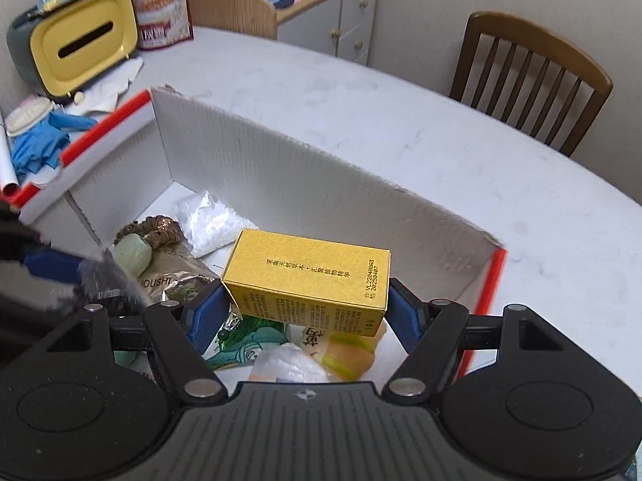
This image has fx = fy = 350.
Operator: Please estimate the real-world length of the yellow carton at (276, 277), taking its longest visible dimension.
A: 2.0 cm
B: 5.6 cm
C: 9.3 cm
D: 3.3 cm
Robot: B
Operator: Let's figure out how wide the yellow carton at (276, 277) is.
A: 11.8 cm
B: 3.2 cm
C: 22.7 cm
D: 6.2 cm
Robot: B
